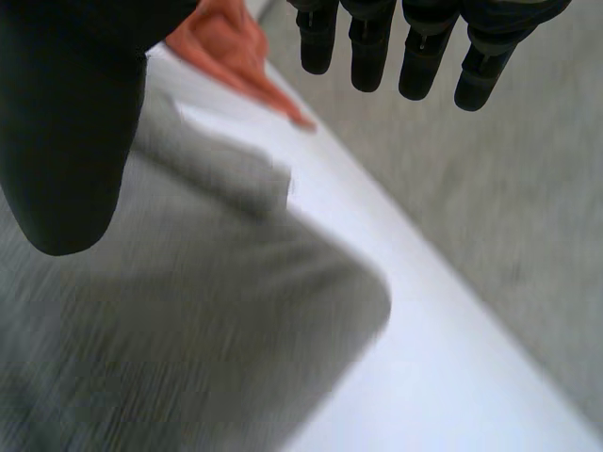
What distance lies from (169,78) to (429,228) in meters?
0.473

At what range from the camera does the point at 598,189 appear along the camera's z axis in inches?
20.12

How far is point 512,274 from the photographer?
1.874ft

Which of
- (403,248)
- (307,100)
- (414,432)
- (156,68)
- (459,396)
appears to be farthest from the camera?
(307,100)

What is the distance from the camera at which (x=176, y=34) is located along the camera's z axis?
1.446 feet

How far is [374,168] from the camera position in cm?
71.2

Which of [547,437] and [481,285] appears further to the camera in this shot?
[481,285]

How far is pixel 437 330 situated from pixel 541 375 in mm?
275

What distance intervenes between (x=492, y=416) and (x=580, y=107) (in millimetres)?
450

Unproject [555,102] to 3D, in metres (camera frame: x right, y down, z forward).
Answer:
(0.380, -0.179, 0.543)

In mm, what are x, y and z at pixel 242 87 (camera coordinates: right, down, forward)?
(-79, -193, 526)

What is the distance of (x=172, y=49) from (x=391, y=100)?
1.335 feet

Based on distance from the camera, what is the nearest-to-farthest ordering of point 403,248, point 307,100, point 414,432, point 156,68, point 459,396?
1. point 414,432
2. point 459,396
3. point 156,68
4. point 403,248
5. point 307,100

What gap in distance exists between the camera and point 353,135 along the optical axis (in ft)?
2.428

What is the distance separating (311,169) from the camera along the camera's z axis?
1.668ft

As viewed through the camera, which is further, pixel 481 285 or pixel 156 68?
pixel 481 285

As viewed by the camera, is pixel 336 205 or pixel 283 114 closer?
pixel 336 205

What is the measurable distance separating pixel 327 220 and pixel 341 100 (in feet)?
1.408

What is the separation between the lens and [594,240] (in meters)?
0.513

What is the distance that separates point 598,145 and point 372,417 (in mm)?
517

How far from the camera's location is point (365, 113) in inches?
28.62

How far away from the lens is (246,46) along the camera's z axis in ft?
1.759

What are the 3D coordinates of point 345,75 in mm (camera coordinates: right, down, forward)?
(96, -300, 755)
